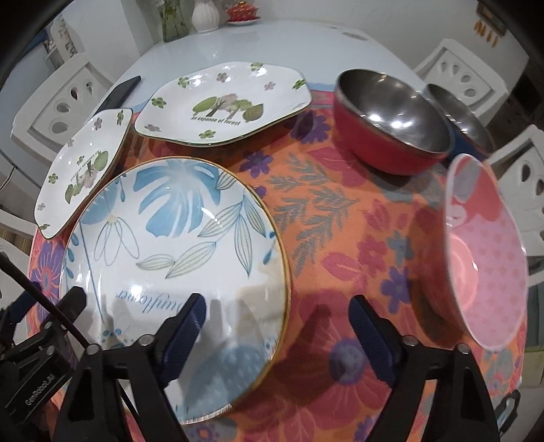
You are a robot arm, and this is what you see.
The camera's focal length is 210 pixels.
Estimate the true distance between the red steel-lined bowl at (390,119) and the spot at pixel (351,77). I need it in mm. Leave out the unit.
62
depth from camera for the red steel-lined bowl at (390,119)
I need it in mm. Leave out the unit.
168
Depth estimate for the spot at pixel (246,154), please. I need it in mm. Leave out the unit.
181
